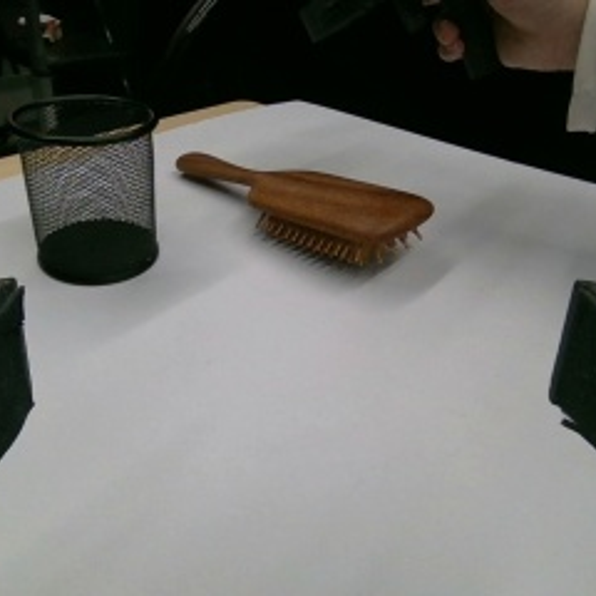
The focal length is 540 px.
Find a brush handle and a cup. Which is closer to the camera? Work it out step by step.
Brush handle: at (202, 167), depth ≈ 47.6 cm
Cup: at (60, 155), depth ≈ 30.0 cm
Comparison: 30.0 < 47.6
Answer: cup
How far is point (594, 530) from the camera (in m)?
0.23
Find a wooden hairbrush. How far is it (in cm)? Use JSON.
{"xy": [338, 217], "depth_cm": 36.7}
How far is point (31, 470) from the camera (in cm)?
23.5
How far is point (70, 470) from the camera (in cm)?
23.6
